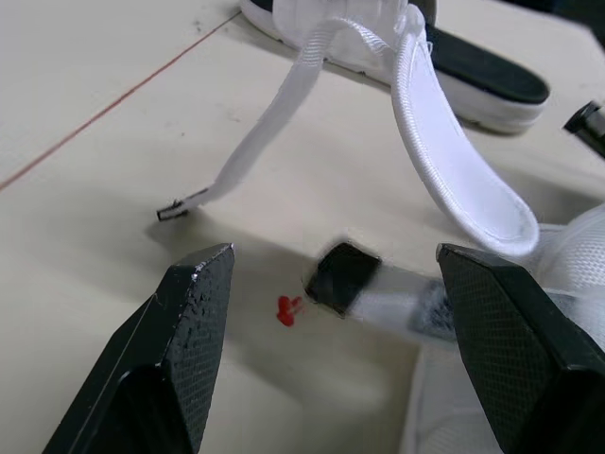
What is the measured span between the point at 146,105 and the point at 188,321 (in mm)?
187

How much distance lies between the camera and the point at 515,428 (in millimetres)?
65

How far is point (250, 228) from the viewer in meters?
0.166

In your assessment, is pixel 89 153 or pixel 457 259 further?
pixel 89 153

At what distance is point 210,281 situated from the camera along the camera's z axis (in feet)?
0.266

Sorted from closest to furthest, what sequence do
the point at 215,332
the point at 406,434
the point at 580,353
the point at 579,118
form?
the point at 580,353 < the point at 215,332 < the point at 406,434 < the point at 579,118

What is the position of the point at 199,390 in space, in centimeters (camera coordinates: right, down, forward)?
(-2.0, 3.1, 7.1)

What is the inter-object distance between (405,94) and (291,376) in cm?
9.7

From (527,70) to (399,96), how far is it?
10.60 inches

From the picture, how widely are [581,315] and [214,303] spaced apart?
0.295ft

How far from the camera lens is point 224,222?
0.544 ft

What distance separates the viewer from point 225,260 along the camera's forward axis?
0.095 m

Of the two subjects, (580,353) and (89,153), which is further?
(89,153)

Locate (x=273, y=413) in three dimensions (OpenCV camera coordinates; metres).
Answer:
(-0.010, 0.061, 0.121)

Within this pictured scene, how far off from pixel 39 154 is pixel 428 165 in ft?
0.584

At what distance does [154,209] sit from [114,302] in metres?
0.046

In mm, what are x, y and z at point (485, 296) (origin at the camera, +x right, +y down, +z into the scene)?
(37, 14, 76)

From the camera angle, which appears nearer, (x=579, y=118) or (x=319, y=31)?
(x=319, y=31)

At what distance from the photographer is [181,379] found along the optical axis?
0.206 feet

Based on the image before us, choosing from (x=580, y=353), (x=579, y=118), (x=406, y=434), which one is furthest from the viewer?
(x=579, y=118)

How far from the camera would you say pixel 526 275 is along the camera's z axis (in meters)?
0.073

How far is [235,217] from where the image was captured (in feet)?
0.553

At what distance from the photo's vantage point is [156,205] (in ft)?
0.546
